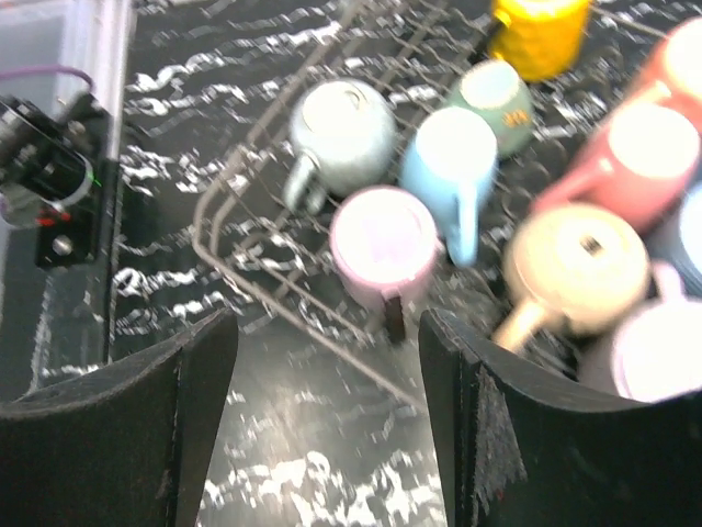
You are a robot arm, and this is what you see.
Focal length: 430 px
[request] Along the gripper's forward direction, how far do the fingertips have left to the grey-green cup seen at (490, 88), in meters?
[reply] about 0.274 meters
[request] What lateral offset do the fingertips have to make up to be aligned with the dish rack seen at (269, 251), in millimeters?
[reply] 73 millimeters left
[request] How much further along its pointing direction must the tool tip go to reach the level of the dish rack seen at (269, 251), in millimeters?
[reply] about 213 millimeters
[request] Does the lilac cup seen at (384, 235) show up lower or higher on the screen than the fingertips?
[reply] higher
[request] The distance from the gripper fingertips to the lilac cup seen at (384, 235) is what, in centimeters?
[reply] about 18.7 centimeters
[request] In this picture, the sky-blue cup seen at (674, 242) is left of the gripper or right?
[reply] right
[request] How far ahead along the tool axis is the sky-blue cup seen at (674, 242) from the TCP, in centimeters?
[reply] about 12.9 centimeters
